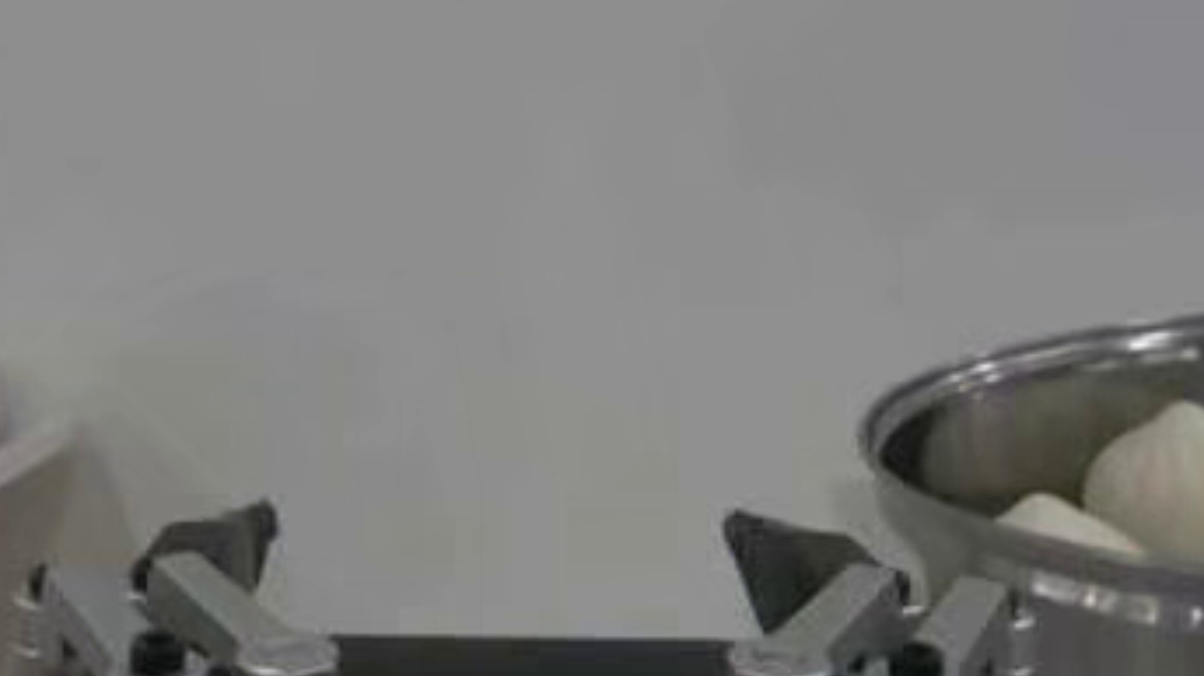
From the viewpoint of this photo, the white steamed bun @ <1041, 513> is 381 mm away.
